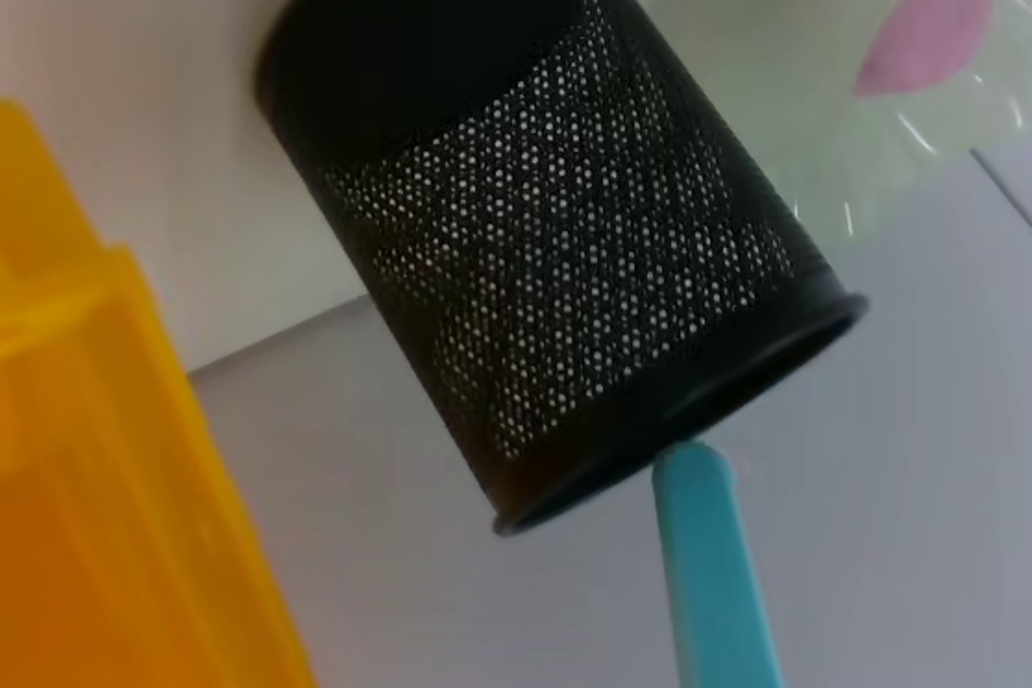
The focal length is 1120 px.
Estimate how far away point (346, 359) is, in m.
0.366
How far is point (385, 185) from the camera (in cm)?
20.8
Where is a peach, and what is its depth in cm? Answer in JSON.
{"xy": [931, 19], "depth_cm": 28.8}
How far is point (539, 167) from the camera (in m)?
0.197
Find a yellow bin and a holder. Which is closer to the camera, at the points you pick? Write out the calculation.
Yellow bin: pixel (24, 444), depth: about 31.1 cm
Holder: pixel (561, 278), depth: about 19.1 cm
Depths: 19.1 < 31.1
Closer to the camera: holder
